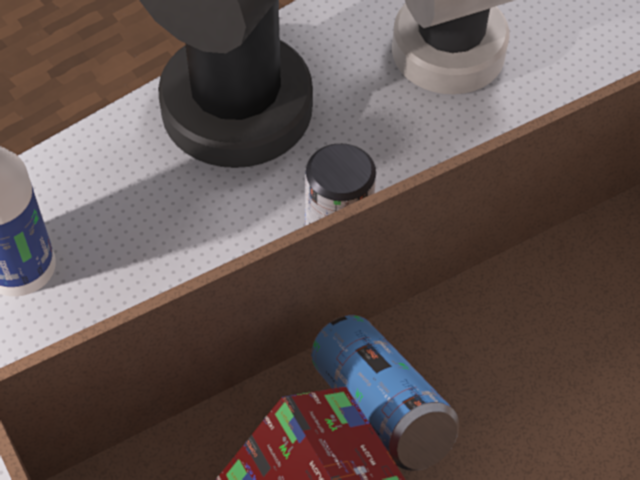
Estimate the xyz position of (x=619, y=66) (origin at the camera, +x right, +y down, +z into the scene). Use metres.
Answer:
(0.280, -0.162, 1.149)

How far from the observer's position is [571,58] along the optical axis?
1.154 meters

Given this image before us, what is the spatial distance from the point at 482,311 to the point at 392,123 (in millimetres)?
207

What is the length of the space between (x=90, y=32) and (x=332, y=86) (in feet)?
3.398

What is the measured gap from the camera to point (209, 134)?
3.469ft

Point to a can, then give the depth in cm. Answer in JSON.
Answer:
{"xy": [386, 392], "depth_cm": 82.6}

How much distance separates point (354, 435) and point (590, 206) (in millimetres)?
379

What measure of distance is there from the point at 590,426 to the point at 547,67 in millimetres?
364

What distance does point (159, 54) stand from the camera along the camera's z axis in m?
2.042

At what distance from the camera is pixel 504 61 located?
114.0 cm

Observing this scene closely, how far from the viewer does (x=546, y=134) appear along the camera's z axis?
2.981ft

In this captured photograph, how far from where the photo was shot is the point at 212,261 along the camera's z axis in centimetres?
103.0

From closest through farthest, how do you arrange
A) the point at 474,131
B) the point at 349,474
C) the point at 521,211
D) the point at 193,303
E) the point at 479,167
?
the point at 349,474
the point at 193,303
the point at 479,167
the point at 521,211
the point at 474,131

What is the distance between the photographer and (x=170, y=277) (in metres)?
1.021

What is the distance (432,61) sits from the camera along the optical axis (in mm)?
1104

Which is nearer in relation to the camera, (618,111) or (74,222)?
(618,111)

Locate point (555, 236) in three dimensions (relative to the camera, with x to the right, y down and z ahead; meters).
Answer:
(0.200, -0.003, 1.043)

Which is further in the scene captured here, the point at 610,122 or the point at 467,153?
the point at 610,122
